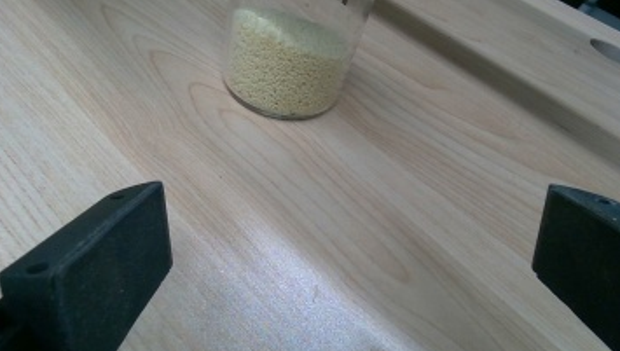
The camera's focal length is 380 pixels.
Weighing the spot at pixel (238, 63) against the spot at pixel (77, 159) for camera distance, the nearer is the spot at pixel (77, 159).
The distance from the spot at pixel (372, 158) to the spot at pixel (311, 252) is 0.058 metres.
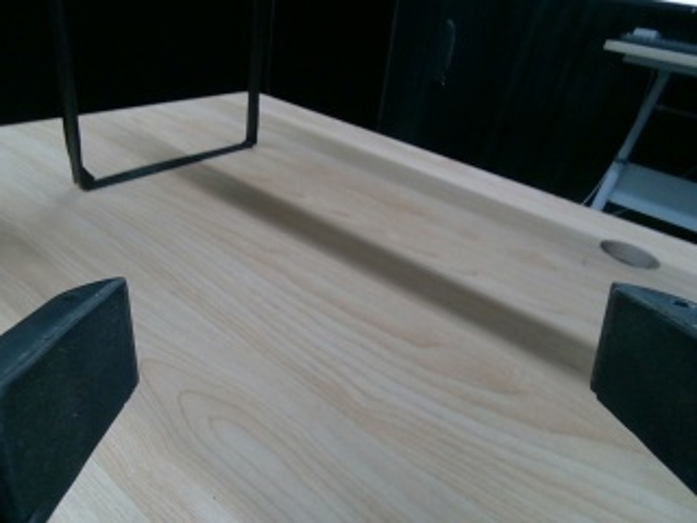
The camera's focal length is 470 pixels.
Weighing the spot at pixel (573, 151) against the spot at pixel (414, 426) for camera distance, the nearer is the spot at pixel (414, 426).
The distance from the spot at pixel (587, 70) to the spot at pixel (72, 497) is 2.073 metres.
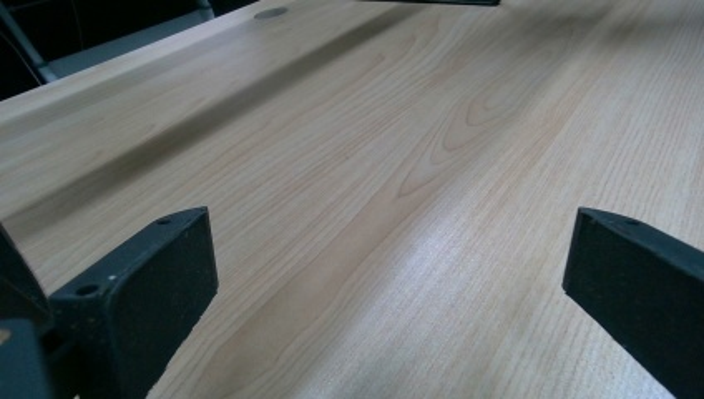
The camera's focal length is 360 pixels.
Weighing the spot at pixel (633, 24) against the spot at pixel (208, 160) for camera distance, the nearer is the spot at pixel (208, 160).
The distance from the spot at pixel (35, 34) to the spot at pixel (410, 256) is 1.884 metres.
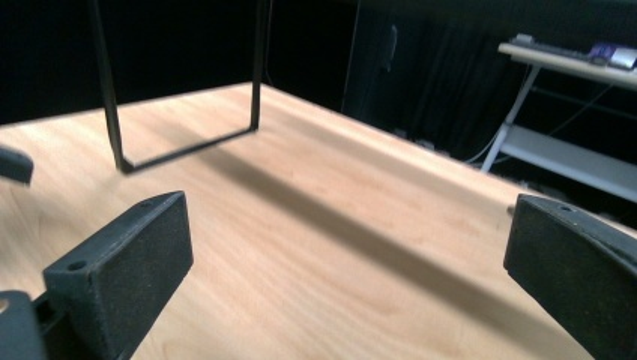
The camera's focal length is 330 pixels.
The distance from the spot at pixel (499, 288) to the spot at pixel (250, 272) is 0.216 metres.
